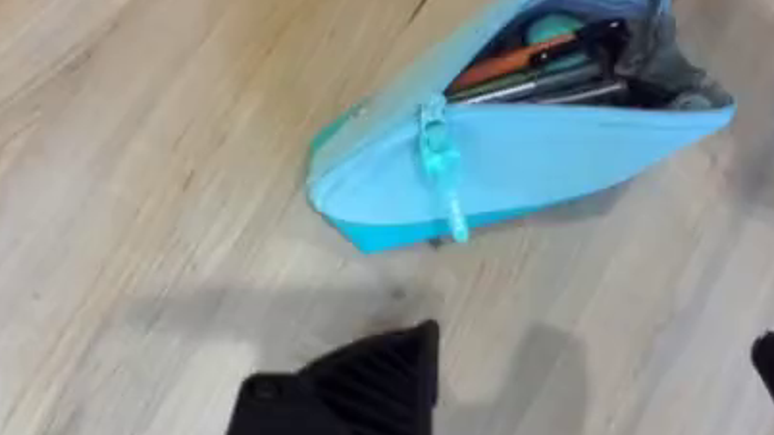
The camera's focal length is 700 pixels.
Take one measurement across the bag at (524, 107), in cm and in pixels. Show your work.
True span ≈ 23.2 cm
Endpoints: (325, 216), (673, 26)
Span in pixels = √((673 − 325)² + (216 − 26)²) = 396 px
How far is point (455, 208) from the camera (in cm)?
37.0
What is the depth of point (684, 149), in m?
0.458
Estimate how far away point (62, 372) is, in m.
0.375
